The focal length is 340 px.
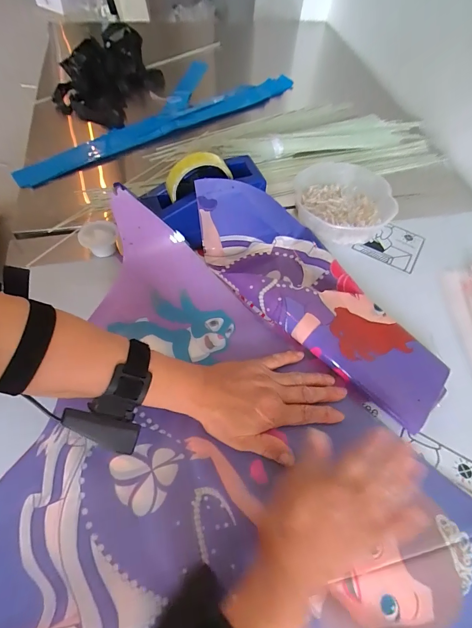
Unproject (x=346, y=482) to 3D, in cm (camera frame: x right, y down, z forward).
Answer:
(9.5, 14.4, 28.9)

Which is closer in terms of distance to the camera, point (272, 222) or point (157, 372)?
point (157, 372)

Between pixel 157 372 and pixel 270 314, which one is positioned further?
pixel 270 314

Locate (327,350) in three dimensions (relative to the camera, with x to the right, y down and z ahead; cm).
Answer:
(10.9, 4.3, 40.3)

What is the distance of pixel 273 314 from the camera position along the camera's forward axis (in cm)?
42.3

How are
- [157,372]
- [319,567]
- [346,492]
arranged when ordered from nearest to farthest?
[319,567], [346,492], [157,372]

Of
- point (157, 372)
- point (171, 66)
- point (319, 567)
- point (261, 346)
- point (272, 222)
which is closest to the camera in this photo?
point (319, 567)

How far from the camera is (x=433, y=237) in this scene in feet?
1.790

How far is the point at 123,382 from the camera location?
11.95 inches

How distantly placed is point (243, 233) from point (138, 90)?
50.7 cm

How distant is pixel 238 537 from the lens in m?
0.310

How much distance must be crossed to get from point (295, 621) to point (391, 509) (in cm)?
12.5

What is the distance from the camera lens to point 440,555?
1.019 ft

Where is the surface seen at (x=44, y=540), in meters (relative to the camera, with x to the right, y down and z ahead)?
(-0.173, 0.205, 0.305)

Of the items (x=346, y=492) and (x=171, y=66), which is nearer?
(x=346, y=492)

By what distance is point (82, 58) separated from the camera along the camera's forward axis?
27.08 inches

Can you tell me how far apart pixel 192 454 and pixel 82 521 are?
11.5 centimetres

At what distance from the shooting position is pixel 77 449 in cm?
34.7

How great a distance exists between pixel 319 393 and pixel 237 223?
257 millimetres

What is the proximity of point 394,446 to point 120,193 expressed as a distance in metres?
0.403

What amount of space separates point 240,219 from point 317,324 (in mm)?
184

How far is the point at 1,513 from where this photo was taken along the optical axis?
0.316 metres

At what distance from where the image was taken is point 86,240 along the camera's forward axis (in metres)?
0.471
